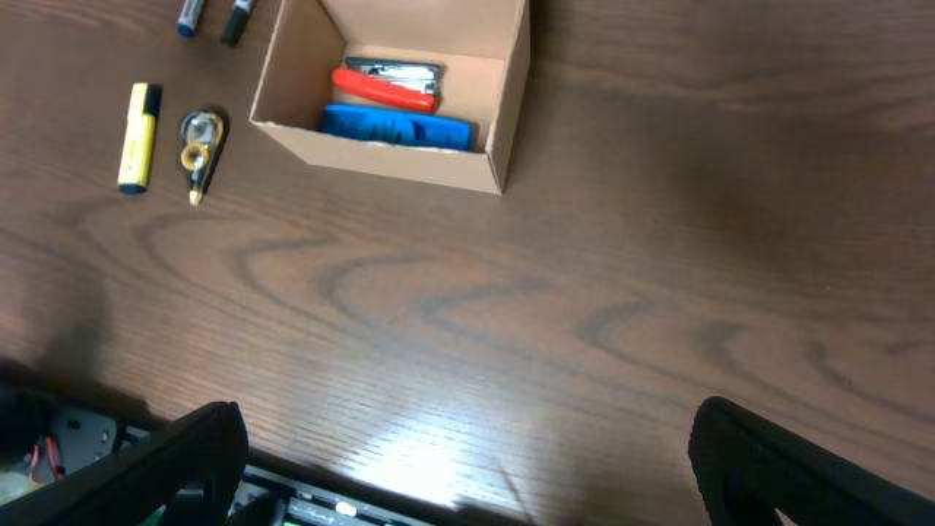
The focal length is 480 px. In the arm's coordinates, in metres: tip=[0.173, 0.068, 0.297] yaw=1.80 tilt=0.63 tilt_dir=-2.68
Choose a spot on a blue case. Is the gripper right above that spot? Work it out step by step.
Blue case: pixel (361, 123)
Spot straight below the gripper: (524, 369)
Gap right in the picture ≈ -0.140 m
Gap up in the picture ≈ 0.213 m
Picture right, in the arm's axes = (cos(yaw), sin(yaw)) = (cos(1.80), sin(1.80)) = (-0.227, 0.974)
Picture up, in the arm's axes = (-sin(yaw), cos(yaw)) = (-0.974, -0.227)
Move = gap right × picture right + gap up × picture up = -0.140 × (-0.227, 0.974) + 0.213 × (-0.974, -0.227) = (-0.176, -0.185) m
New position = tip + move = (0.173, 0.068) + (-0.176, -0.185) = (-0.003, -0.117) m
Length of the move = √((-0.176)² + (-0.185)²) = 0.255 m
Lined up (within 0.02 m)? 0.255 ≥ 0.02, so no
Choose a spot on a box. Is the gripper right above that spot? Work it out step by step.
Box: pixel (465, 35)
Spot straight below the gripper: (524, 369)
Gap right in the picture ≈ -0.047 m
Gap up in the picture ≈ 0.289 m
Picture right, in the arm's axes = (cos(yaw), sin(yaw)) = (cos(1.80), sin(1.80)) = (-0.227, 0.974)
Picture up, in the arm's axes = (-sin(yaw), cos(yaw)) = (-0.974, -0.227)
Move = gap right × picture right + gap up × picture up = -0.047 × (-0.227, 0.974) + 0.289 × (-0.974, -0.227) = (-0.271, -0.111) m
New position = tip + move = (0.173, 0.068) + (-0.271, -0.111) = (-0.098, -0.043) m
Length of the move = √((-0.271)² + (-0.111)²) = 0.293 m
Lined up (within 0.02 m)? 0.293 ≥ 0.02, so no
